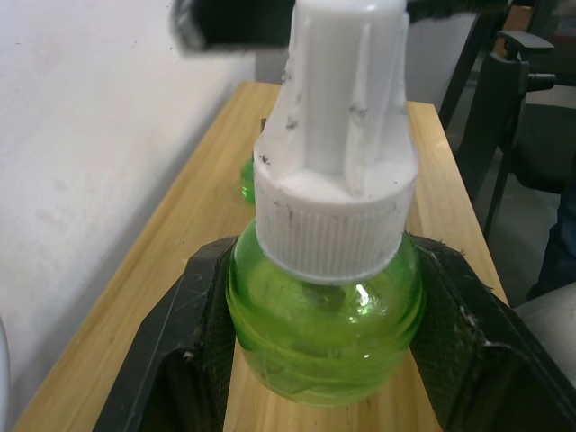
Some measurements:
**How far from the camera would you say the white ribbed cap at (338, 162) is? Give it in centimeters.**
~5 centimeters.

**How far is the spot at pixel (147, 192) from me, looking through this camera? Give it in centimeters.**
~32 centimeters.

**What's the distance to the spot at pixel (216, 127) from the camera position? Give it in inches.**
~17 inches.

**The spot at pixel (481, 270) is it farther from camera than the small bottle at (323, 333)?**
Yes.

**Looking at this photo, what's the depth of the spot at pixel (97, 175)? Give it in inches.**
~10 inches.

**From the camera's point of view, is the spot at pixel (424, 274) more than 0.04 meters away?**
Yes.

